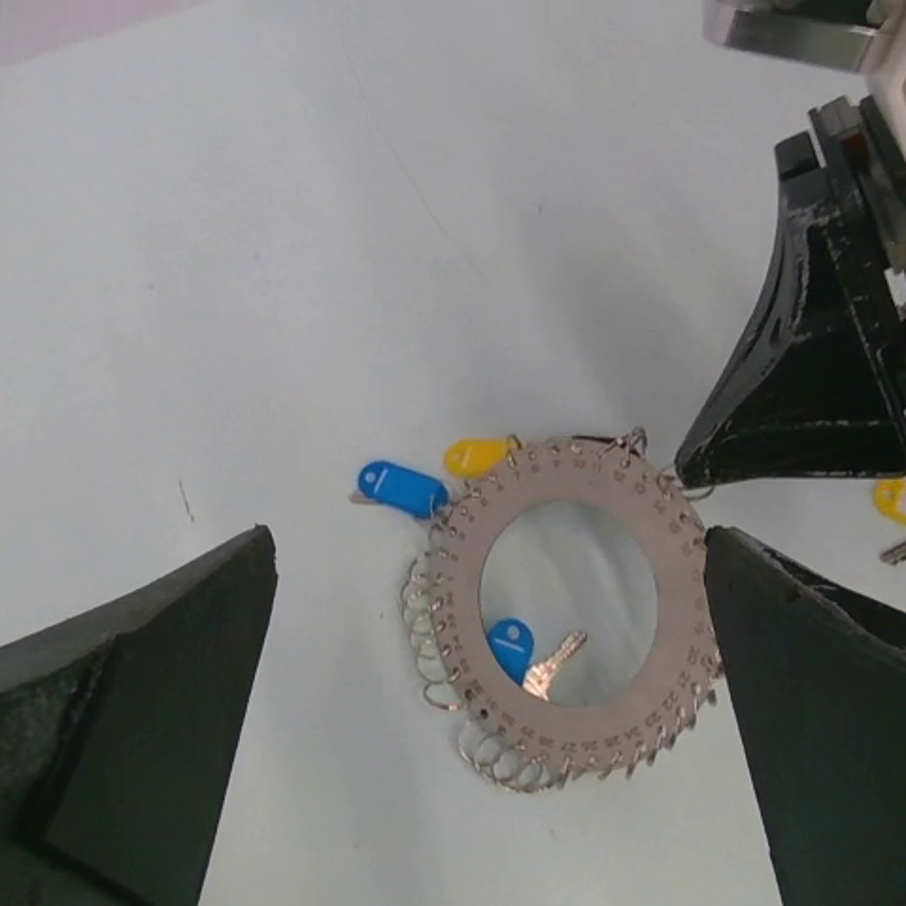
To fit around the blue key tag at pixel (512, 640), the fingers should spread 2.3 cm.
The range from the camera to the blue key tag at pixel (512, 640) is 34.2 cm.
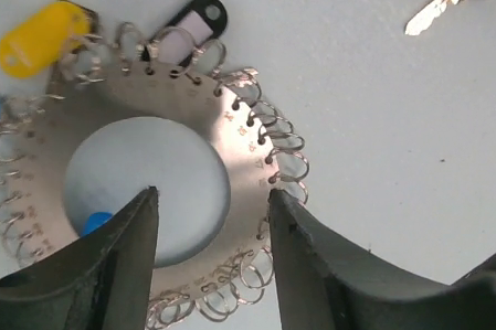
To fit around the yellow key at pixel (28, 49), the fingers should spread 2.1 cm.
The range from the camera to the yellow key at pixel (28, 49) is 20.5 cm.
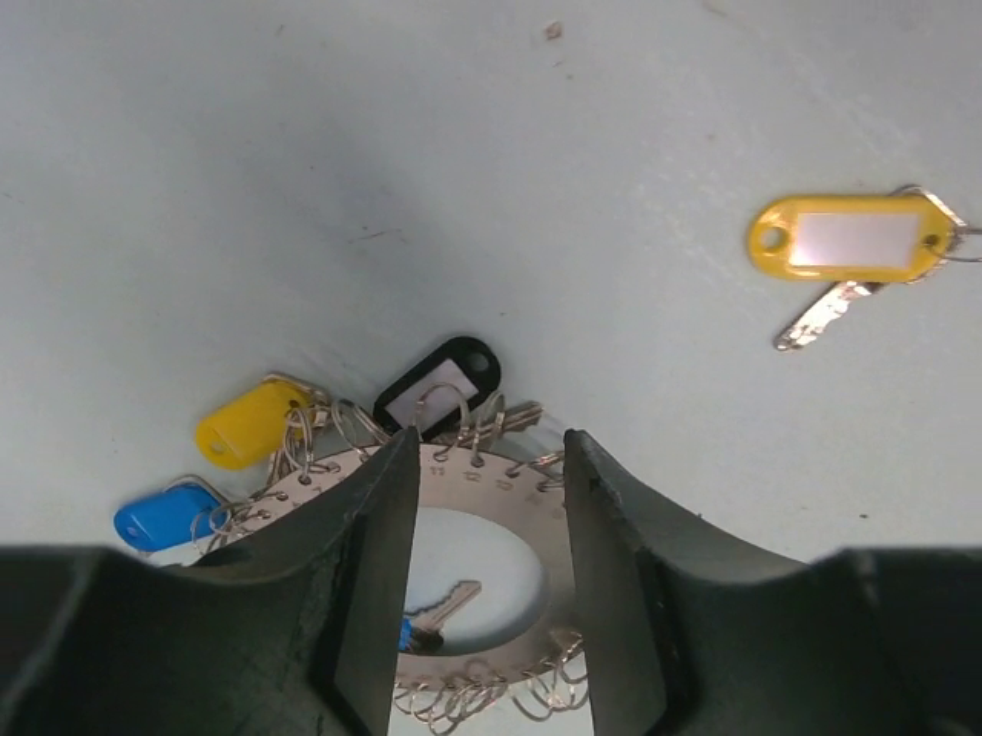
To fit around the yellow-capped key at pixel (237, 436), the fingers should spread 2.2 cm.
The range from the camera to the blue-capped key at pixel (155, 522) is 22.5 cm.
